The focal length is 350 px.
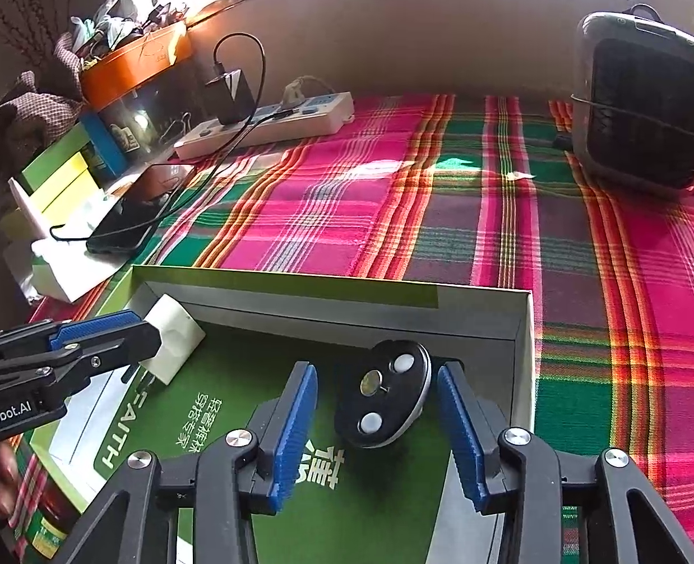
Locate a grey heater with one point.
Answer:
(644, 98)

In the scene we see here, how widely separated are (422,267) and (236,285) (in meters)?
0.103

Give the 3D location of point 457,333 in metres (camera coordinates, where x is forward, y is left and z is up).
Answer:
(0.148, -0.049, -0.023)

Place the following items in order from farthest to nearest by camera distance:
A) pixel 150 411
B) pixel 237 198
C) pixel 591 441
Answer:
pixel 237 198 → pixel 150 411 → pixel 591 441

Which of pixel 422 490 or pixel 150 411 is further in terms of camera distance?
pixel 150 411

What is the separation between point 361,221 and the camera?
0.231 m

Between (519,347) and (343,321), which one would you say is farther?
(343,321)

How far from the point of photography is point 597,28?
5.31 inches

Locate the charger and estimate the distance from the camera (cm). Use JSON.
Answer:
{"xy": [174, 337], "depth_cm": 16.9}

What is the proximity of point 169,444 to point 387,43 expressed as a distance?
0.487 metres

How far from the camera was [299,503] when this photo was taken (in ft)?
0.390

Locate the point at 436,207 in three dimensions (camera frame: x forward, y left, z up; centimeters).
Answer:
(22.3, -6.0, 5.1)

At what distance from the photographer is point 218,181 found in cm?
34.1

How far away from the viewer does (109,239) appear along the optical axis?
28.4cm

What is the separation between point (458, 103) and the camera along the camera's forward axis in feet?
1.137

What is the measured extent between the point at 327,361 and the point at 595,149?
0.770ft

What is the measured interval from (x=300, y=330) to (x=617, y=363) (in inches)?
6.26

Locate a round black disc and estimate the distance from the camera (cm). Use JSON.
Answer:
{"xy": [385, 393], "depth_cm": 12.3}

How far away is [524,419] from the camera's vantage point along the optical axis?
3.75 inches

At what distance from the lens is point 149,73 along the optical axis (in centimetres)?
42.8
